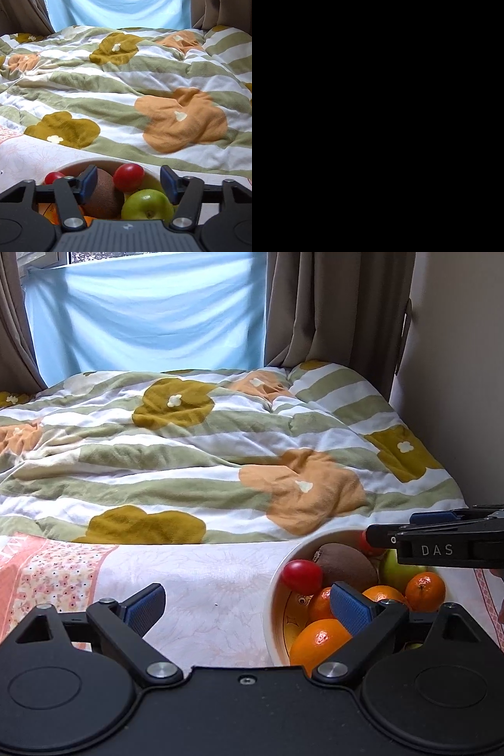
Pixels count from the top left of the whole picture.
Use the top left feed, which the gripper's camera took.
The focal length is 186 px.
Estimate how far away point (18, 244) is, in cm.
4.0
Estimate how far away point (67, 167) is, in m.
0.22
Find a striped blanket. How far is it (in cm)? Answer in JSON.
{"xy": [124, 84], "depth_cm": 66.8}
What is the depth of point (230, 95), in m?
0.52
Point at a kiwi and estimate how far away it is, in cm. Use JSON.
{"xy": [102, 201], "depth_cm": 18.1}
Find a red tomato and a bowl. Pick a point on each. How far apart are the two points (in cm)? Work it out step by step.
Red tomato: pixel (128, 177), depth: about 18.3 cm
Bowl: pixel (79, 164), depth: about 21.8 cm
Gap across the image: about 6.0 cm
Depth gap = 21.8 - 18.3 = 3.5 cm
Straight-line distance = sqrt(gap across the image^2 + depth gap^2) = sqrt(6.0^2 + 3.5^2) = 6.9 cm
